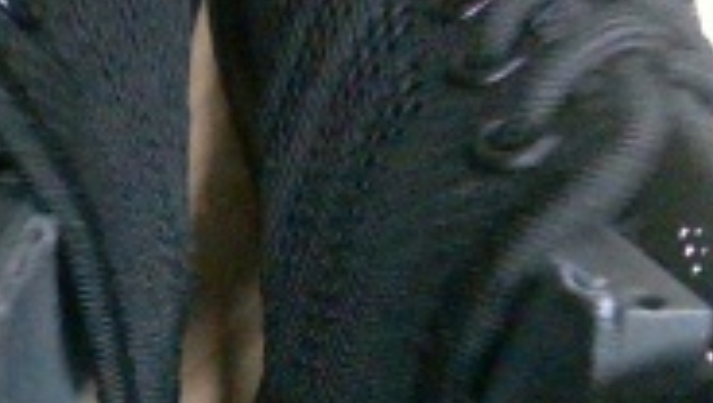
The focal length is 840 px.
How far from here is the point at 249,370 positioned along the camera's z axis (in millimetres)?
190

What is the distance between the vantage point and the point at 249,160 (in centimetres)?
19.9

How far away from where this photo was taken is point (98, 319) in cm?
8.9

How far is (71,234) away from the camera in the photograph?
3.39 inches

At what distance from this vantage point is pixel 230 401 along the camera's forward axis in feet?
0.613

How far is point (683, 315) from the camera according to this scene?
80 millimetres

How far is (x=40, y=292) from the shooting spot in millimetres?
80

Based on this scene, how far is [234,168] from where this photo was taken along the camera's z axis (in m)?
0.201
